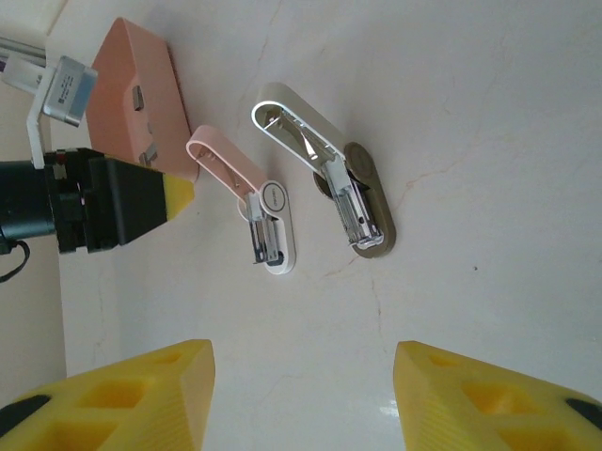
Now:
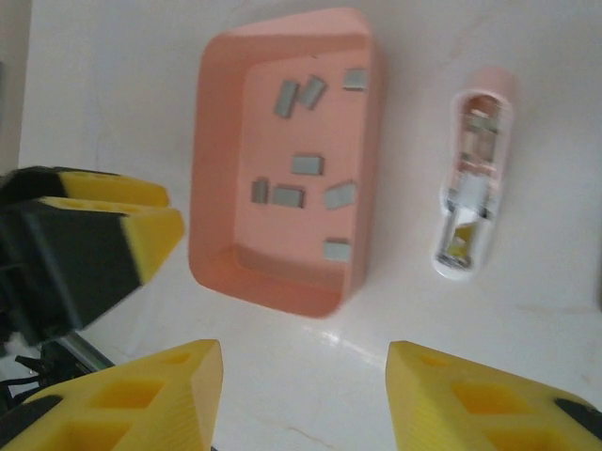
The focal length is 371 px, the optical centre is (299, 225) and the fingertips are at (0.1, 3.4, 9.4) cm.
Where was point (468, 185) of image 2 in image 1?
[252, 201]
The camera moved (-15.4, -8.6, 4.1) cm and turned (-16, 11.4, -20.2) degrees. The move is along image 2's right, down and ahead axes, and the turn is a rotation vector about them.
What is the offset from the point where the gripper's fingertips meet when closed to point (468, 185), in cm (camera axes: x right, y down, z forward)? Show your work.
Match in image 1: (252, 201)
Lens distortion: small
Without the rotation = (252, 201) rotated by (16, -11.4, 20.2) degrees = (202, 59)
Shift in x = 202 - 468 = -266 px
Pixels from centre = 202 - 299 = -97 px
Depth = (focal length * move right - pixels from centre * move ahead) / shift = (371 * (-15.4) - (-97) * 4.1) / (-266) = (-5713.4 - (-397.7)) / (-266) = -5315.7 / (-266) = 20.0 cm
Right of the camera = (x - centre x) * depth / focal length = (468 - 299) * 20.0 / 371 = 9.1 cm
Down from the camera = (y - centre y) * depth / focal length = (185 - 225) * 20.0 / 371 = -2.2 cm
Offset = (right, down, depth) - fingertips = (9.1, -2.2, 20.0) - (0.1, 3.4, 9.4) = (9.0, -5.6, 10.6) cm
Between the fingers? no
